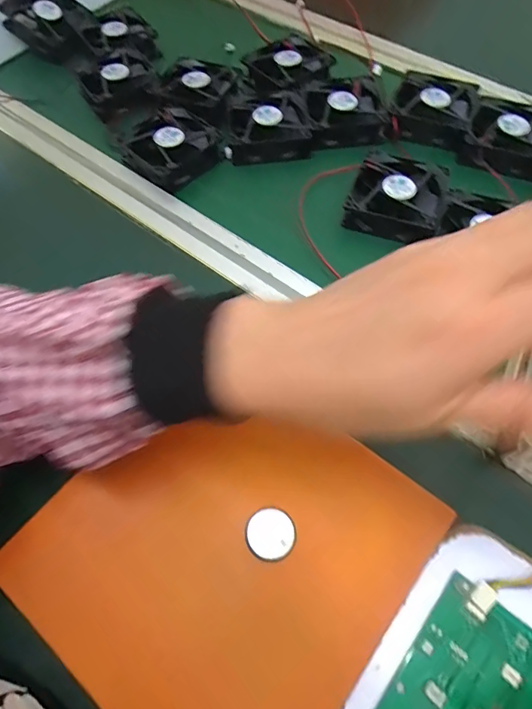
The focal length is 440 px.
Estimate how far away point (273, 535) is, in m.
0.262
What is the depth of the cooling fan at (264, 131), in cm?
45.7
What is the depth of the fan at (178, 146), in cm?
44.8
